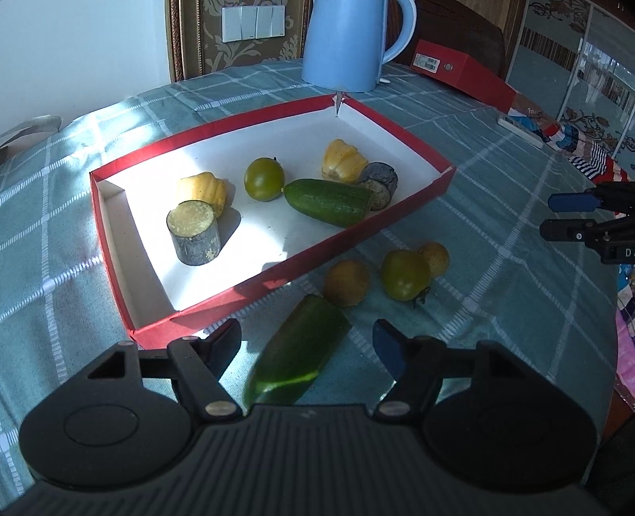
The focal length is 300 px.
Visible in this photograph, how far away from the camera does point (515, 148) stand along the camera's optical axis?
43.9cm

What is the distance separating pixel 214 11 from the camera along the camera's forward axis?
461mm

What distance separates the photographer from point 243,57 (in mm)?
592

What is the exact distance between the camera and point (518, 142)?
0.468 meters

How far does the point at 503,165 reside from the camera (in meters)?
0.373

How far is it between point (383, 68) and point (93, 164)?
2.239 feet

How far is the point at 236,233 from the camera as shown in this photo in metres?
0.223

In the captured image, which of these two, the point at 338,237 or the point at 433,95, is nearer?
the point at 338,237

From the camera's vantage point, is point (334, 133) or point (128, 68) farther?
point (128, 68)

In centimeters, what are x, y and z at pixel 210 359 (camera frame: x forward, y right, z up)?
(9.8, -3.5, -3.9)

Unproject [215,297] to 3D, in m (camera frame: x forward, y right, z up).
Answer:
(0.153, -0.049, -0.025)

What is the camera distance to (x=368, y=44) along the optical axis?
0.427 metres

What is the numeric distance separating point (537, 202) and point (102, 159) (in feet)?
1.900

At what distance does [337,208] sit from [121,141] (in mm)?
306

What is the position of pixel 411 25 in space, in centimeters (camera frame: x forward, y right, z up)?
(40.7, 19.3, 42.2)

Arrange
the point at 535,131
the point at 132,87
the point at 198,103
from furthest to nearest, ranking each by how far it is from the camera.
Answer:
the point at 535,131, the point at 132,87, the point at 198,103

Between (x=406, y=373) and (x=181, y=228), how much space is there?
0.158m

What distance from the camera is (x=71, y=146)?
0.304m

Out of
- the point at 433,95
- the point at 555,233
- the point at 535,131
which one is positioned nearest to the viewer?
the point at 555,233

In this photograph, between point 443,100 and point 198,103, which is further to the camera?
point 443,100

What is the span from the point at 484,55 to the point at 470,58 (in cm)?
148.3

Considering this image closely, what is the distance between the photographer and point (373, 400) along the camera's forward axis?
15.3 centimetres

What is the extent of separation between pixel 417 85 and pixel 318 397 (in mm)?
690
